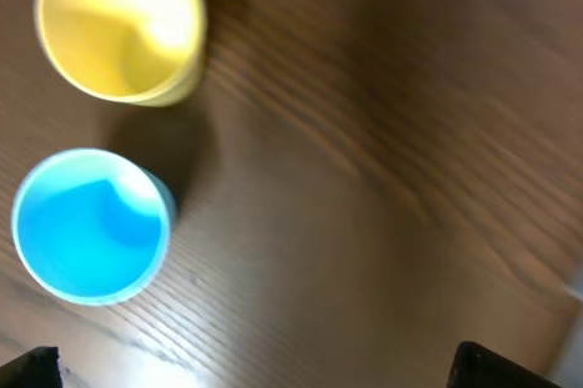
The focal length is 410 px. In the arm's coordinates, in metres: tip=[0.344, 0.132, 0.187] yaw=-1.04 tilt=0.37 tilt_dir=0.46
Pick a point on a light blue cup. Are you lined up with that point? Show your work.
Light blue cup: at (93, 210)
Spot straight below the gripper: (239, 246)
Error right in the image ≈ -0.100 m
Error up in the image ≈ 0.026 m
Image right, in the arm's axes = (cos(yaw), sin(yaw)) = (cos(-1.04), sin(-1.04)) = (0.506, -0.862)
Image up, in the arm's axes = (-sin(yaw), cos(yaw)) = (0.862, 0.506)
Move = error right · image right + error up · image up = -0.100 · (0.506, -0.862) + 0.026 · (0.862, 0.506) = (-0.028, 0.099) m
Target = tip + move = (0.344, 0.132) + (-0.028, 0.099) = (0.316, 0.231) m
Distance to move = √((-0.028)² + 0.099²) = 0.103 m
Lined up (within 0.02 m)? 0.103 ≥ 0.02, so no
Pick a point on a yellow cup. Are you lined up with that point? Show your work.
Yellow cup: at (121, 41)
Spot straight below the gripper: (239, 246)
Error right in the image ≈ -0.079 m
Error up in the image ≈ 0.139 m
Image right, in the arm's axes = (cos(yaw), sin(yaw)) = (cos(-1.04), sin(-1.04)) = (0.506, -0.862)
Image up, in the arm's axes = (-sin(yaw), cos(yaw)) = (0.862, 0.506)
Move = error right · image right + error up · image up = -0.079 · (0.506, -0.862) + 0.139 · (0.862, 0.506) = (0.080, 0.138) m
Target = tip + move = (0.344, 0.132) + (0.080, 0.138) = (0.424, 0.270) m
Distance to move = √(0.080² + 0.138²) = 0.160 m
Lined up (within 0.02 m)? 0.160 ≥ 0.02, so no
